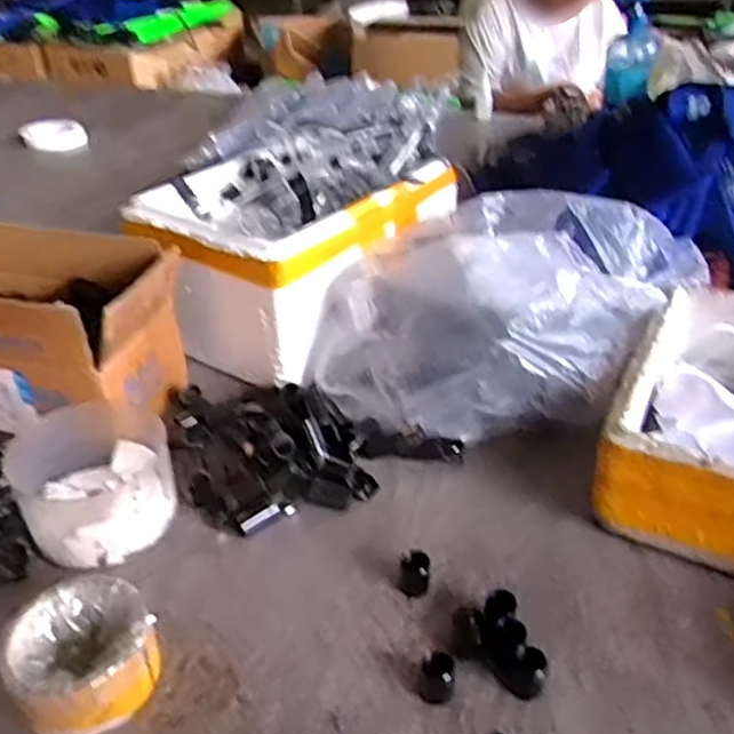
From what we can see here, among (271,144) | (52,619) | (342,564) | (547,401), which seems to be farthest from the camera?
(271,144)

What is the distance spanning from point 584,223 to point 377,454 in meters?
0.302

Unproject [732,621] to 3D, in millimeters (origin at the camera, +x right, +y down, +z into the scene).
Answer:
(266, 185, 519)

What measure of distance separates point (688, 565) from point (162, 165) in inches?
61.35

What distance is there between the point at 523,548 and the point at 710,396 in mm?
203

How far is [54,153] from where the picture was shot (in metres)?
1.401

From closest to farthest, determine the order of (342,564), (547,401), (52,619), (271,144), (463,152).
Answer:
(52,619) → (342,564) → (547,401) → (271,144) → (463,152)

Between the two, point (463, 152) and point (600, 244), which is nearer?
point (600, 244)

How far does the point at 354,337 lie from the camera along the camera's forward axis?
70.1 centimetres

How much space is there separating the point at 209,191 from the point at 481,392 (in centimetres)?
41.5

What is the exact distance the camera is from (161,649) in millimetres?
524

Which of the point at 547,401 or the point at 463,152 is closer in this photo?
the point at 547,401

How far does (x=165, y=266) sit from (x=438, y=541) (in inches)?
13.52

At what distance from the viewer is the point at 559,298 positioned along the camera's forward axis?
0.635 metres

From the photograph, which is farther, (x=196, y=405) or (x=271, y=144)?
(x=271, y=144)

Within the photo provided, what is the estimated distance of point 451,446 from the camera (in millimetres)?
678

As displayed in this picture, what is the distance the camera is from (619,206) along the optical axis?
0.706 metres

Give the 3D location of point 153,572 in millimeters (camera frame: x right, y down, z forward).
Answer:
(-162, 157, 589)

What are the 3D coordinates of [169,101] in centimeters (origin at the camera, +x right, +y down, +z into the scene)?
(-44.1, -60.2, 169.3)

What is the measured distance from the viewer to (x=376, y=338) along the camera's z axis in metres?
0.682

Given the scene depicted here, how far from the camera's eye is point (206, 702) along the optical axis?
49.9cm

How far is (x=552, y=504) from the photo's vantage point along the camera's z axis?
631 millimetres

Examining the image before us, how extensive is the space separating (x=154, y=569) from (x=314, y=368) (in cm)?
24.1
